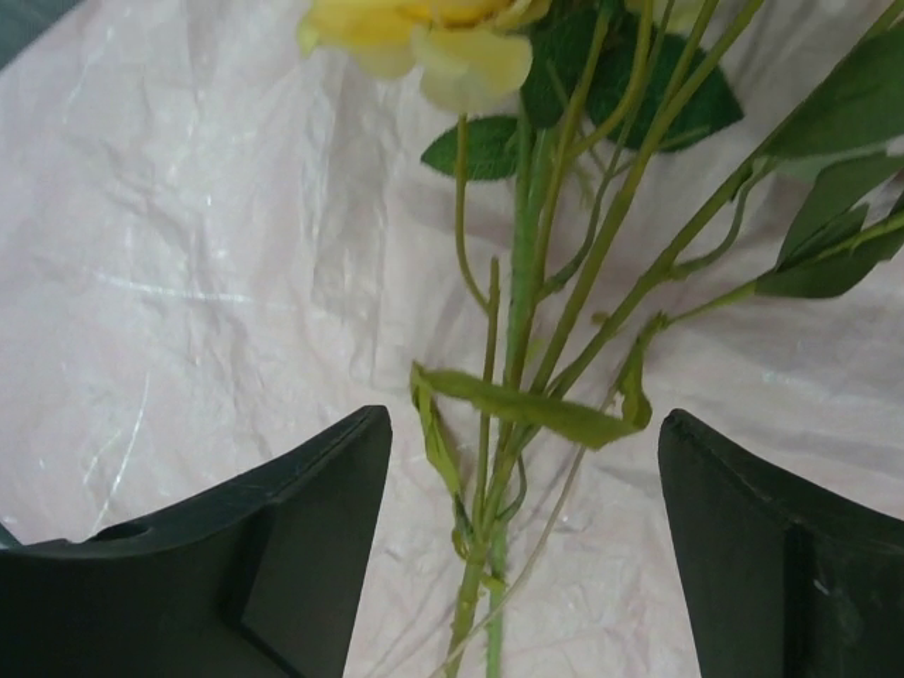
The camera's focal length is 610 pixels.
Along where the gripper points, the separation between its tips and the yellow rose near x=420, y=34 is 0.042 m.
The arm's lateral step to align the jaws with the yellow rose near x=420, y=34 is 0.019 m to the left.
